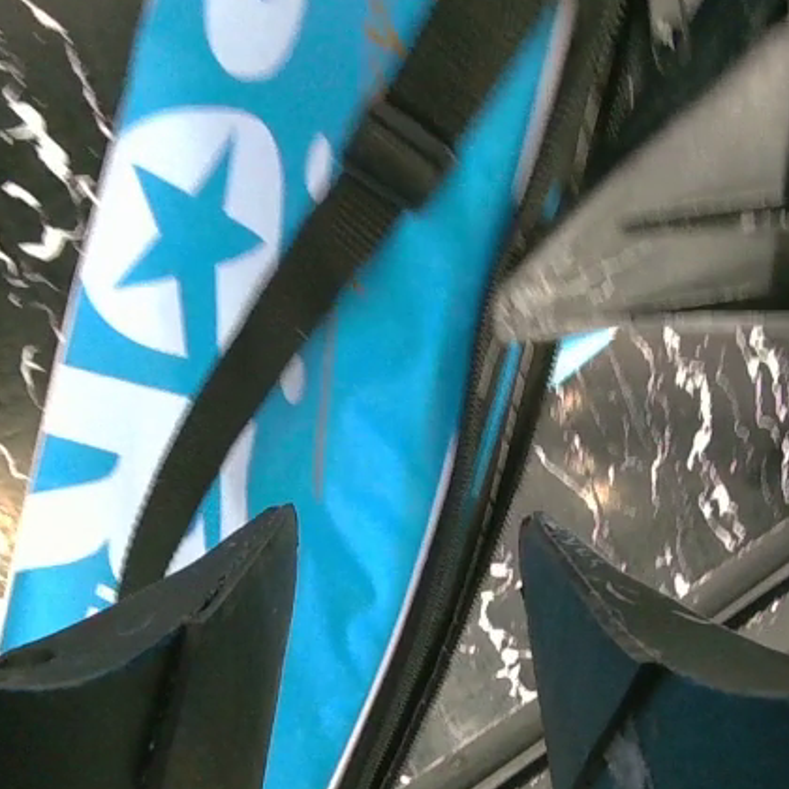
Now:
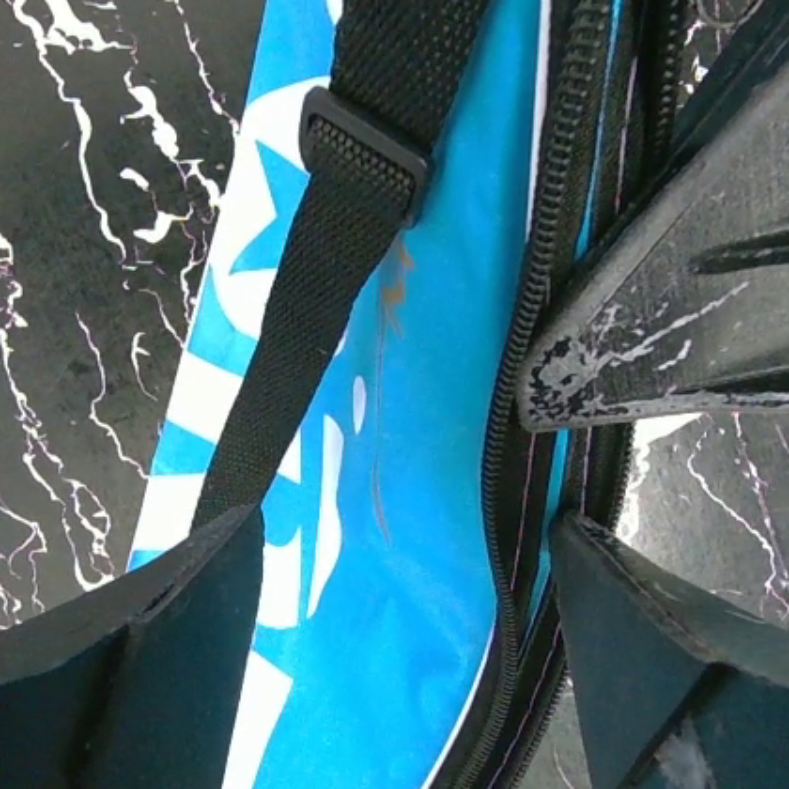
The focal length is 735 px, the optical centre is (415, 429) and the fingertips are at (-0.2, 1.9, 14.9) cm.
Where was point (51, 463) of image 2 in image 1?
out of view
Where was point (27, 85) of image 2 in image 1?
out of view
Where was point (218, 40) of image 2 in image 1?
[103, 67]
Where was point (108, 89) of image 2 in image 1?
out of view
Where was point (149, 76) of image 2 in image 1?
[34, 96]
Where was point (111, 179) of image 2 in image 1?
out of view
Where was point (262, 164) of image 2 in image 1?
[141, 186]
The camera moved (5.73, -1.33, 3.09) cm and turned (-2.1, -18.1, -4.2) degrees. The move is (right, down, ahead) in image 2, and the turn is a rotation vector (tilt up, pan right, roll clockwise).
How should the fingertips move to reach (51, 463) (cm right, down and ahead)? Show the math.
Match in image 1: out of view, so can't triangulate
Depth ≈ 30.0 cm
Right of the camera = (x - centre x) * depth / focal length = (51 - 415) * 30.0 / 735 = -14.9 cm
Down from the camera = (y - centre y) * depth / focal length = (463 - 429) * 30.0 / 735 = 1.4 cm
Offset = (right, down, depth) - fingertips = (-14.9, 1.4, 30.0) - (-0.2, 1.9, 14.9) = (-14.7, -0.5, 15.1) cm
Would closing now pinch that exact spot? no
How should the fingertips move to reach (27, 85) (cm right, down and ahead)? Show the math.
Match in image 1: out of view, so can't triangulate
Depth ≈ 27.7 cm
Right of the camera ≈ -14.9 cm
Down from the camera ≈ -13.2 cm
Offset = (right, down, depth) - fingertips = (-14.9, -13.2, 27.7) - (-0.2, 1.9, 14.9) = (-14.7, -15.1, 12.8) cm
Would closing now pinch that exact spot? no
